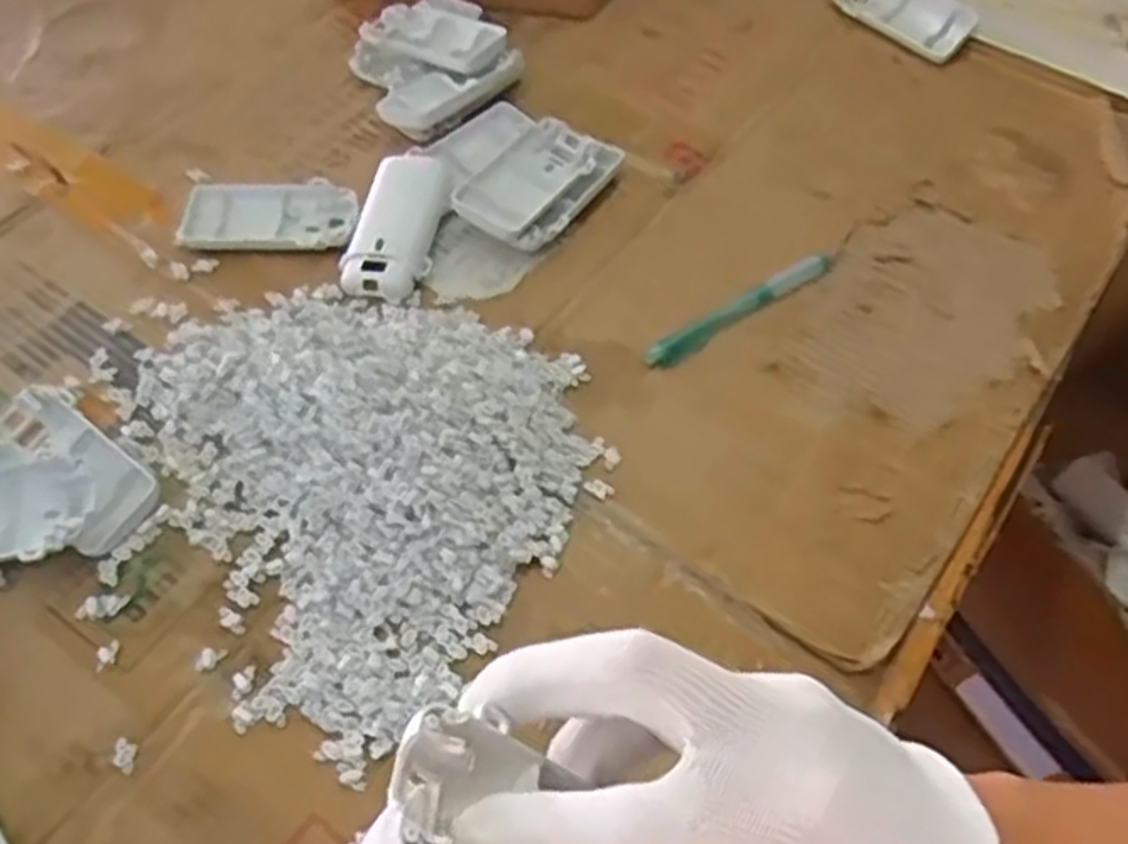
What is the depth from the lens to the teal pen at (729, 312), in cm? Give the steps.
Edges: (646, 364), (833, 258)
Actual size across the view ≈ 11.9 cm
Size in the image = √((833 - 646)² + (364 - 258)²) = 215 px
Focal length ≈ 1050 px
Depth = focal length · actual size / size in the image = 1050 · 11.9 / 215 = 58.1 cm
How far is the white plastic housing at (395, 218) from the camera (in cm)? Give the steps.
Edges: (426, 155), (368, 297)
Actual size across the view ≈ 8.6 cm
Size in the image = √((426 - 368)² + (297 - 155)²) = 153 px
Depth = focal length · actual size / size in the image = 1050 · 8.6 / 153 = 59.0 cm
